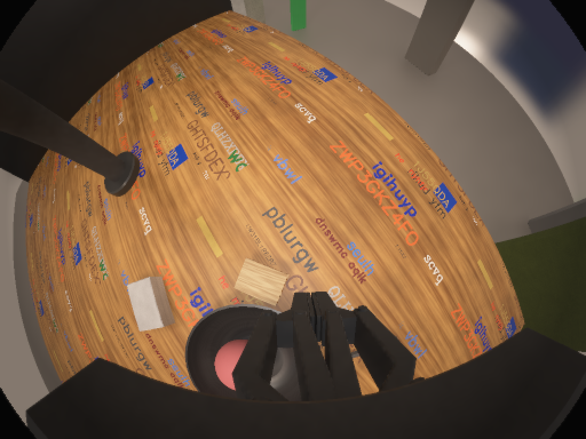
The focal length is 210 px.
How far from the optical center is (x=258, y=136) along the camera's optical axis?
315mm

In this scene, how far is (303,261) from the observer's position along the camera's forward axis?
0.874 feet

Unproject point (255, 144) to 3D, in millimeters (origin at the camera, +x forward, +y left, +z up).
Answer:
(311, 58, 117)

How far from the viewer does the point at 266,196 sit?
28.9cm

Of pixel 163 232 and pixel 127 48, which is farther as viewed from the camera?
pixel 127 48

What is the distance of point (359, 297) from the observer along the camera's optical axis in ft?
0.827

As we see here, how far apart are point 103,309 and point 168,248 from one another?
207 mm

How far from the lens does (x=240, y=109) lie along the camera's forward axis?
332 mm

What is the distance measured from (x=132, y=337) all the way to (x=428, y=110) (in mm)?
2279

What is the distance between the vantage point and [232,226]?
0.919 feet

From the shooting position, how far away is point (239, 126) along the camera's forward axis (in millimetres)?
322

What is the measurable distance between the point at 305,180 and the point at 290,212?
5.2 centimetres

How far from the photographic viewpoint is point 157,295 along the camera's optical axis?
0.235m

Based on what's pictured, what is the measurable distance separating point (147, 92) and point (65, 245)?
42.8cm

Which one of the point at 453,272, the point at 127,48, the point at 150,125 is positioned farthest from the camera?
the point at 127,48

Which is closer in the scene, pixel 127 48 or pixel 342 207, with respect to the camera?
pixel 342 207

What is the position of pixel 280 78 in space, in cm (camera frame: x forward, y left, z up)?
(35.0, 2.4, 27.9)
